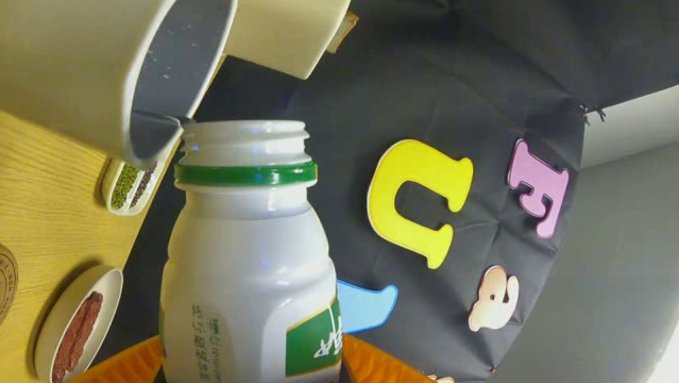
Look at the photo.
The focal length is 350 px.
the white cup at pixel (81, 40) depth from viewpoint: 63 millimeters
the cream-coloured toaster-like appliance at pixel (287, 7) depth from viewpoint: 395 millimeters
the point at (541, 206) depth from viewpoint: 1119 millimeters
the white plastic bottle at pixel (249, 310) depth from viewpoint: 80 millimeters
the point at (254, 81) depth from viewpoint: 764 millimeters
